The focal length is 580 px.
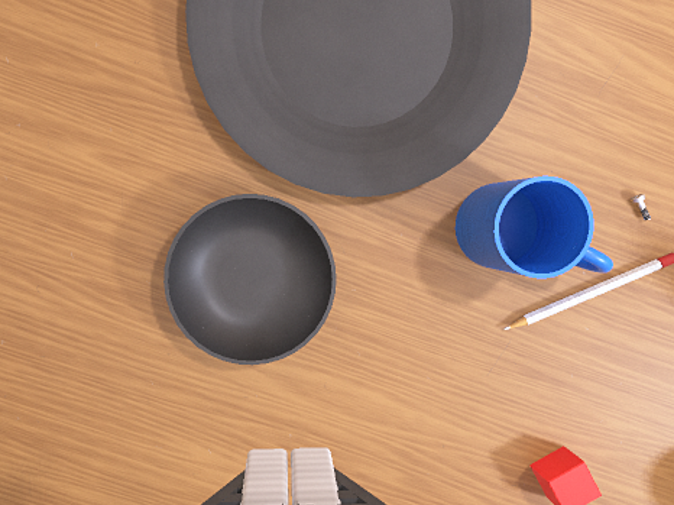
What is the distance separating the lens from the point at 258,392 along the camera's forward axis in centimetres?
45.1

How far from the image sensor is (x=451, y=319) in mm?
468

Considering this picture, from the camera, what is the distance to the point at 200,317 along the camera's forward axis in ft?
1.41

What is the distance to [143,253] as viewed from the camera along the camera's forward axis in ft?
1.42

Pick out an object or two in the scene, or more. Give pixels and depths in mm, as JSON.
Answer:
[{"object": "bolt", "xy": [641, 206], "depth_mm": 475}, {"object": "cube", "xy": [566, 481], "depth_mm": 455}, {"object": "bowl", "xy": [249, 279], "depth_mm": 441}, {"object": "mug", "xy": [530, 227], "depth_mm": 468}, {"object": "pencil", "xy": [595, 290], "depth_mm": 474}, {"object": "plate", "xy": [359, 51], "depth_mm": 442}]

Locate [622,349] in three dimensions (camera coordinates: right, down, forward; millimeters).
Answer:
(230, 79, 489)

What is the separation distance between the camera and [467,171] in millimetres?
463

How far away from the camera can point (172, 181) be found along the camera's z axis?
0.43 metres

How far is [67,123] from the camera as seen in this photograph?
42.1cm

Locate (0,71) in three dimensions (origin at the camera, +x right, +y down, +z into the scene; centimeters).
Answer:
(-24.4, -13.1, 41.3)

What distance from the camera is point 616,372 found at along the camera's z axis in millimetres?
489

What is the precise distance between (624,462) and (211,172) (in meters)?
0.41
